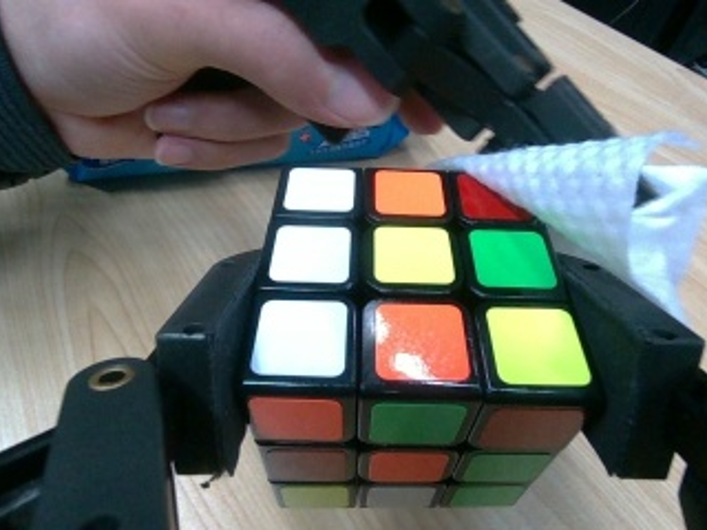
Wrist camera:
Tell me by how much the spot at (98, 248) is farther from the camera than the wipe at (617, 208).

The spot at (98, 248) is farther by 14.2 centimetres.

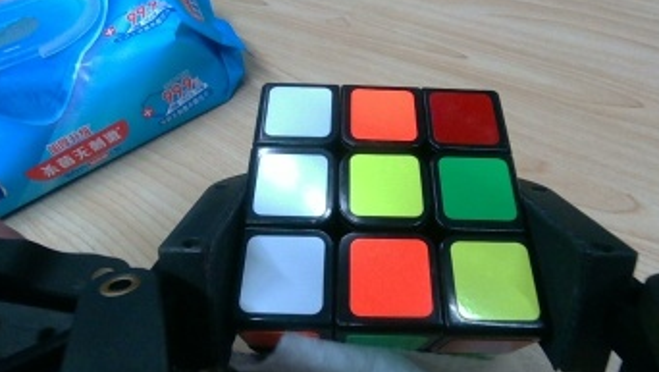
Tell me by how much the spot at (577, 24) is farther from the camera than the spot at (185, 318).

The spot at (577, 24) is farther by 19.5 centimetres.

